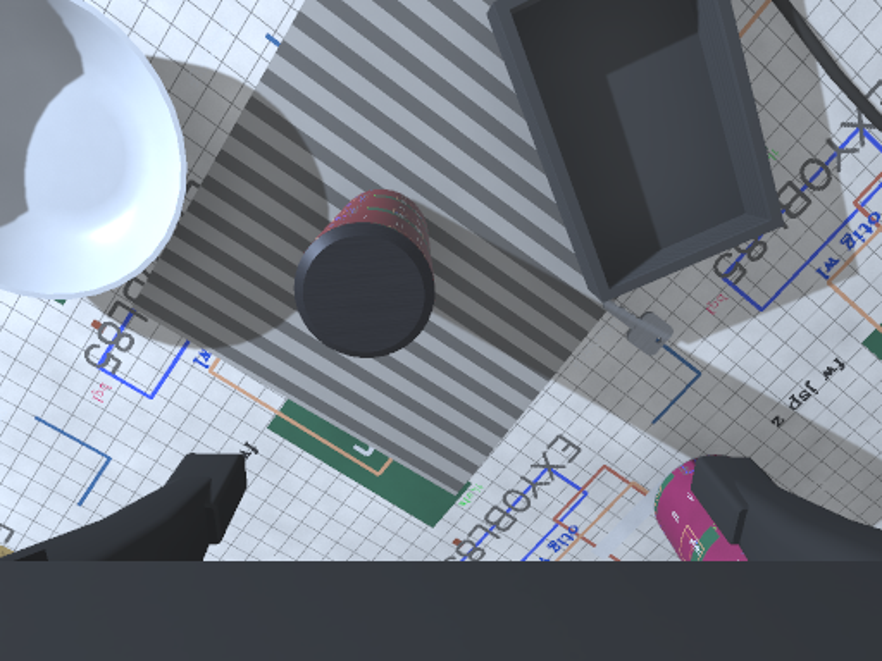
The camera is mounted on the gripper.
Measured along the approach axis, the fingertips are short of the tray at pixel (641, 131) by 25.0 centimetres.
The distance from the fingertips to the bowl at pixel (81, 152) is 31.6 centimetres.
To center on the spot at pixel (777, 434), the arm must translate right.
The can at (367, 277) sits 12.0 centimetres from the gripper's fingertips.
